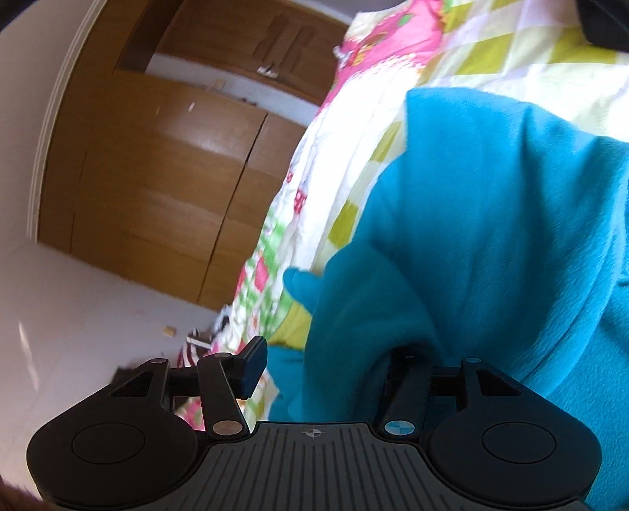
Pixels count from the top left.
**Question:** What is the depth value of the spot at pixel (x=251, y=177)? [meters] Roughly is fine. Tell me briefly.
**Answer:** Estimated at 2.0 m.

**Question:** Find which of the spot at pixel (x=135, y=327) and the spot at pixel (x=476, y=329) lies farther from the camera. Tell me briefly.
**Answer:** The spot at pixel (x=135, y=327) sits farther back.

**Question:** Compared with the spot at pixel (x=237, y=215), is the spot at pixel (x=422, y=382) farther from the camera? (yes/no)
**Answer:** No.

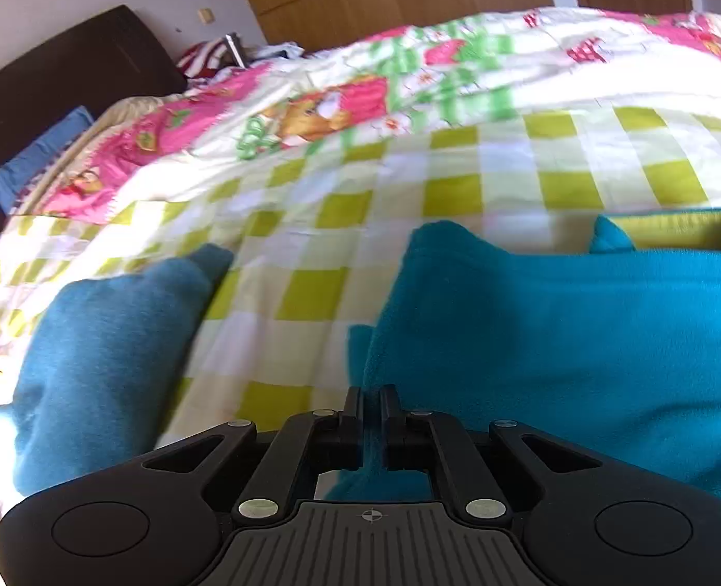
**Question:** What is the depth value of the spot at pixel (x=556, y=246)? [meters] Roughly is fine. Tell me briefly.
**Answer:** Estimated at 0.3 m.

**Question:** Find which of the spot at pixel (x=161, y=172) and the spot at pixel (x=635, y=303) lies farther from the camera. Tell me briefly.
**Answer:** The spot at pixel (x=161, y=172) sits farther back.

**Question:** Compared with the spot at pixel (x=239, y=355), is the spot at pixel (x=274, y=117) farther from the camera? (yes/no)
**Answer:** Yes.

